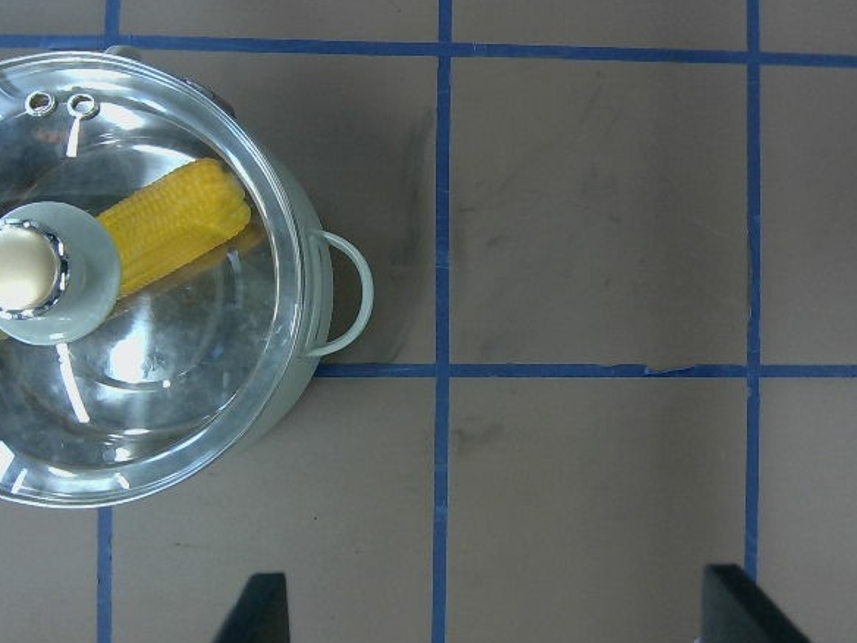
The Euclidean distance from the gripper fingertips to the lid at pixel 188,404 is 32.0 centimetres.
